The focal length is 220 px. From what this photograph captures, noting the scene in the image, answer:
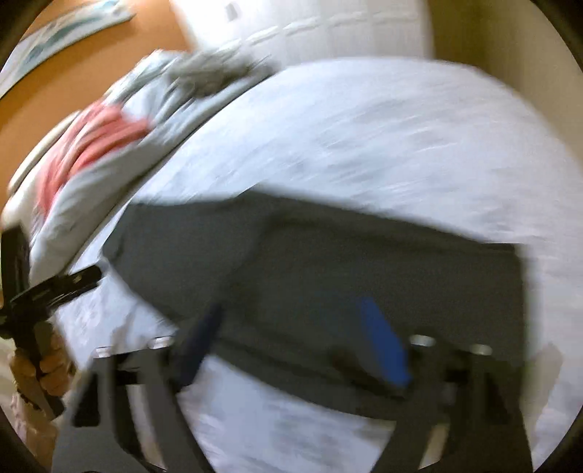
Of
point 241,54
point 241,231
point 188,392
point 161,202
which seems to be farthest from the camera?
point 241,54

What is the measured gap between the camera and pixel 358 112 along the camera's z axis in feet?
1.496

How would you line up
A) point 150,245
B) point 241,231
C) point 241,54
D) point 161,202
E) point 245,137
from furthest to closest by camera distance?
point 241,54 > point 245,137 > point 161,202 > point 150,245 > point 241,231

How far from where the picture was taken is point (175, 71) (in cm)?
90.3

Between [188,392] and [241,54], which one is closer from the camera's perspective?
[188,392]

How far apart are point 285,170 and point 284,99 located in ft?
1.555

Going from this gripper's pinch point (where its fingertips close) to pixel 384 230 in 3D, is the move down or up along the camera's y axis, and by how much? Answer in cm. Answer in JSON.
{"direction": "up", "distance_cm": 4.5}

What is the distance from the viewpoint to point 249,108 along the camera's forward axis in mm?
719

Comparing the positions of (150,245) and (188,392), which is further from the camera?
(150,245)

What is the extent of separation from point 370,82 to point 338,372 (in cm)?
83.5

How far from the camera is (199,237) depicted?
307 millimetres

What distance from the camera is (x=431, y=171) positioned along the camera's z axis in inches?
10.92

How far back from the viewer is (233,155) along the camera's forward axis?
479 millimetres

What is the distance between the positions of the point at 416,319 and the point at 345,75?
0.947 m

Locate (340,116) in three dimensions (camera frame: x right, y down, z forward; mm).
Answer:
(117, -281, 462)

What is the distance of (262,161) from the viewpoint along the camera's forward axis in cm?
41.7

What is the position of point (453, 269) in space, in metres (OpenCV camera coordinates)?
(0.161, 0.031, 0.178)

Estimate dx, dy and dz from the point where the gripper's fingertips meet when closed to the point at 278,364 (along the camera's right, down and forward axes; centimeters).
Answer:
(-1.1, 7.6, 4.8)

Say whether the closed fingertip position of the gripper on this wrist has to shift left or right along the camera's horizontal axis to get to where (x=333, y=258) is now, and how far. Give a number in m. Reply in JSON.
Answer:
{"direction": "right", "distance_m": 0.044}

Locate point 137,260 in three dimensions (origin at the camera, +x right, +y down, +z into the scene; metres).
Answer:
(-0.261, 0.040, 0.320)

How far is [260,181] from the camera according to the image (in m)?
0.373

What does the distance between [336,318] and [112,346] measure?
1.087ft

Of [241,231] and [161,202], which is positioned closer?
[241,231]

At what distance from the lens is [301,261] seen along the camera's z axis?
0.782 ft

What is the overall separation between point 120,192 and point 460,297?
82.8 centimetres

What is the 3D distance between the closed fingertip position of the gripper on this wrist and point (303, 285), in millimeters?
93

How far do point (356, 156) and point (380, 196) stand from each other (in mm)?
106
